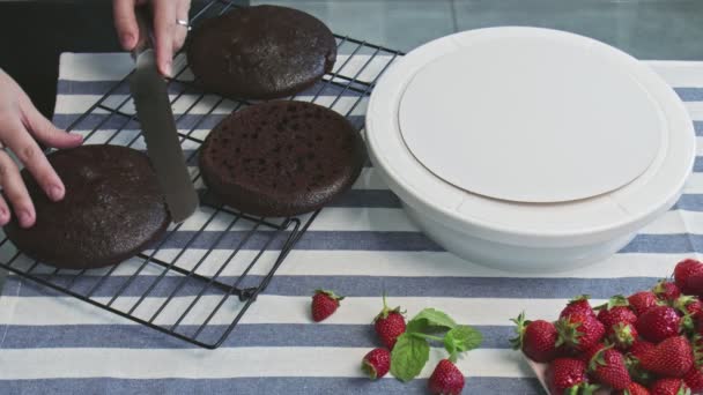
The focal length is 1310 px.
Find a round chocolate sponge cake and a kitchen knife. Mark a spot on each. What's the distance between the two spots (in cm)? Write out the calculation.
Round chocolate sponge cake: at (281, 158), depth ~ 124.6 cm
Kitchen knife: at (160, 125), depth ~ 116.5 cm
Gap across the image ~ 10.8 cm
Depth gap = 124.6 - 116.5 = 8.1 cm
Distance = sqrt(gap across the image**2 + depth gap**2) = sqrt(10.8**2 + 8.1**2) = 13.5 cm
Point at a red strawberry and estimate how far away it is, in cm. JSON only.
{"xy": [389, 325], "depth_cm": 112.8}
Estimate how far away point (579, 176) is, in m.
1.155
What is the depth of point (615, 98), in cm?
123.7
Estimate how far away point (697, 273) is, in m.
1.121
